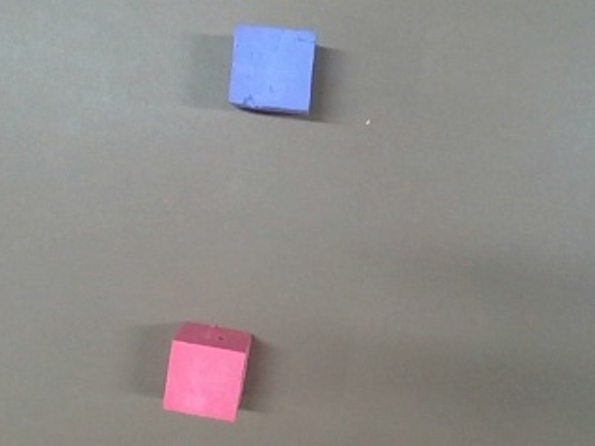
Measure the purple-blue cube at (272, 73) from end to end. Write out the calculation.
Actual span ≈ 6.2 cm
Endpoints: (269, 111), (276, 28)
Span in the image = √((276 - 269)² + (111 - 28)²) = 83 px
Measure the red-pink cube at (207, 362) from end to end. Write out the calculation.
Actual span ≈ 7.7 cm
Endpoints: (198, 416), (214, 326)
Span in the image = √((214 - 198)² + (416 - 326)²) = 91 px
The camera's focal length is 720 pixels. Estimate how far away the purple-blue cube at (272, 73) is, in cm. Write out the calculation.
Distance from the camera = focal length × actual span / span in the image = 720 × 6.2 / 83 = 53.8 cm
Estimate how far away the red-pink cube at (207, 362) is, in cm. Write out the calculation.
Distance from the camera = focal length × actual span / span in the image = 720 × 7.7 / 91 = 60.9 cm
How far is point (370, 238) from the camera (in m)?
0.616
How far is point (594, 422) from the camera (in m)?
0.633
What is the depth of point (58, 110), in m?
0.607
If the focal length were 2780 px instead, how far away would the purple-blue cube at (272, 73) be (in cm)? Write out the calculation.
Distance from the camera = focal length × actual span / span in the image = 2780 × 6.2 / 83 = 207.7 cm
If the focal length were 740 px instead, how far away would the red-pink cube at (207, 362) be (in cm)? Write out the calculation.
Distance from the camera = focal length × actual span / span in the image = 740 × 7.7 / 91 = 62.6 cm
